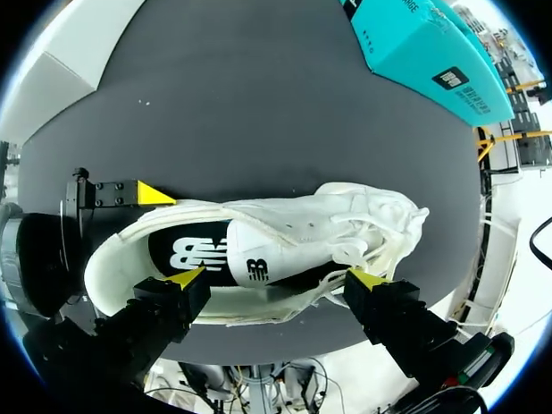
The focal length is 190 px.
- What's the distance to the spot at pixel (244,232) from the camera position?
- roughly 12.5 cm
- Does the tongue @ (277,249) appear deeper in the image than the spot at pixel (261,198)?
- no
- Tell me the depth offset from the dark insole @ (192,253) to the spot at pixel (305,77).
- roughly 4.6 cm
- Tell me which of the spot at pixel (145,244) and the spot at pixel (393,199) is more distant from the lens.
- the spot at pixel (393,199)
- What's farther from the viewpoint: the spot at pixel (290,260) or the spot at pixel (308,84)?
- the spot at pixel (308,84)
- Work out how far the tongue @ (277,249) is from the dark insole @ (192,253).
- roughly 7.0 cm
